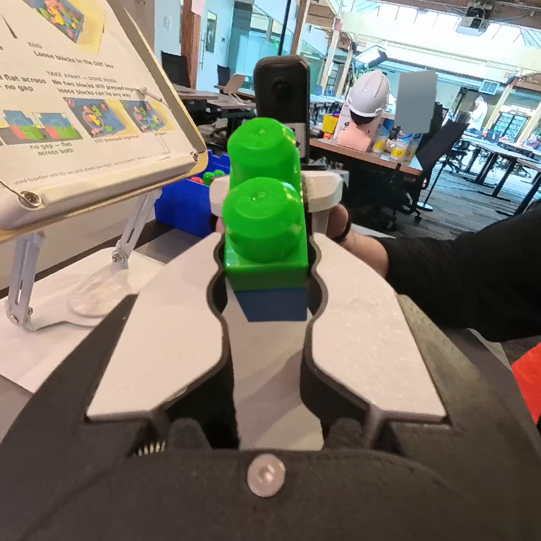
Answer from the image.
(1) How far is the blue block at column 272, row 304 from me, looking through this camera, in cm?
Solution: 13.8 cm
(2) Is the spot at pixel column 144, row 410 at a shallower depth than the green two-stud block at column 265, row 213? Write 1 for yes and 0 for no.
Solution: 1
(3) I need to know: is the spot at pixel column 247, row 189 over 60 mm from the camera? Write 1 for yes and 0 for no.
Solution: 1
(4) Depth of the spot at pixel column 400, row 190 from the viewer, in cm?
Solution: 212.6 cm
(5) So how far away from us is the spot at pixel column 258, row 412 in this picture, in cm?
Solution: 29.9 cm
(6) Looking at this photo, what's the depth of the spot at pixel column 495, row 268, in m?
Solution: 0.373 m
